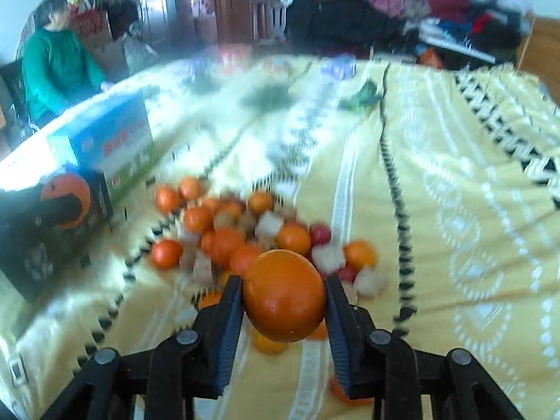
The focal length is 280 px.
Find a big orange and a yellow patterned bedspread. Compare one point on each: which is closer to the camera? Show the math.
Big orange: at (284, 297), depth ≈ 10.0 cm
Yellow patterned bedspread: at (504, 232), depth ≈ 30.2 cm
Depths: 10.0 < 30.2
Answer: big orange
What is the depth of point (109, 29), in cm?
135.4
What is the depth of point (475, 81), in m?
0.691
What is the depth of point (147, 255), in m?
0.318
